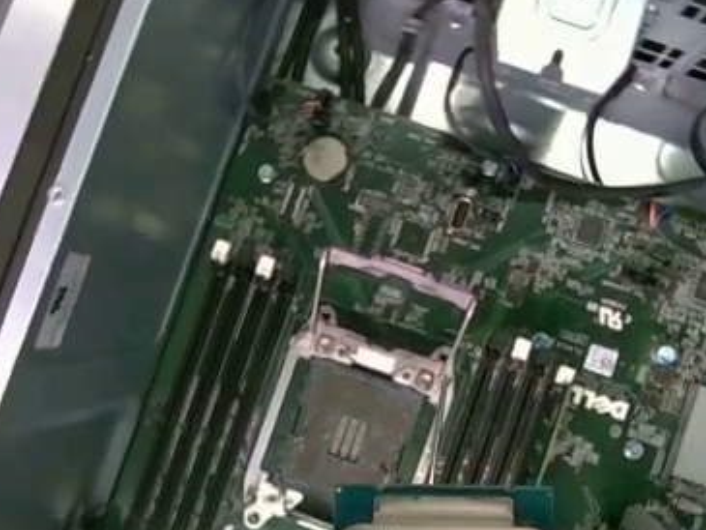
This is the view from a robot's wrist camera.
| the socket near (360, 426) z distance from camera | 33.8 centimeters |
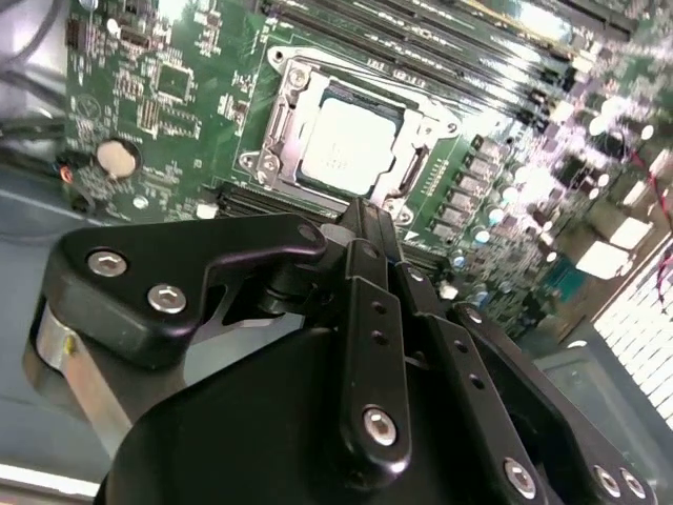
| the cpu near (347, 144) z distance from camera | 21.5 centimeters |
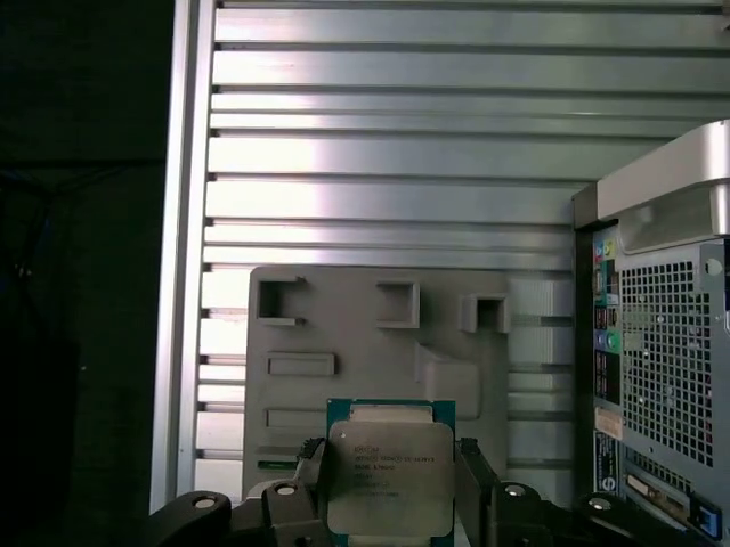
| the cpu near (388, 476) z distance from camera | 15.3 centimeters |
